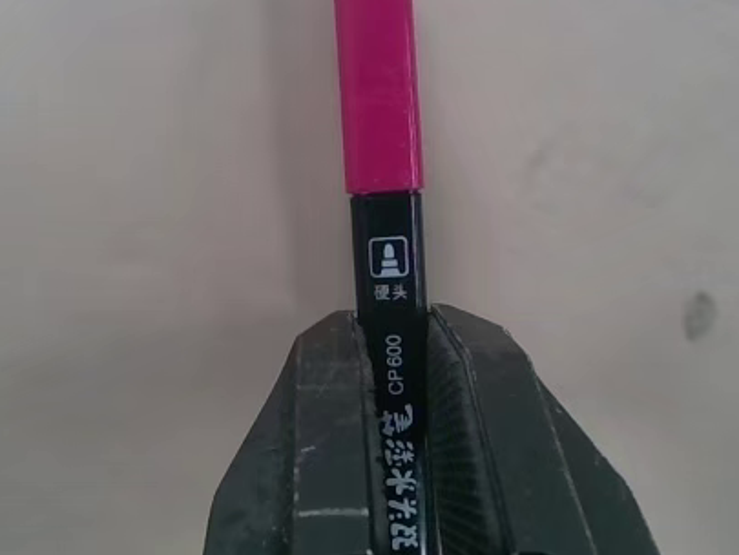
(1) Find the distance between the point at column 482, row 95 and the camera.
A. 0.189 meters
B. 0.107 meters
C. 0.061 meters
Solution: B
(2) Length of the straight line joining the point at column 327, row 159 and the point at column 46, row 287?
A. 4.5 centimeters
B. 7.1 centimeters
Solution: A
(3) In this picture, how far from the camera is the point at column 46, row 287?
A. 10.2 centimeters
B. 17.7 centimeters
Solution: A
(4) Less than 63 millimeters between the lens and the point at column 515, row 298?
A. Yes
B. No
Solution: B
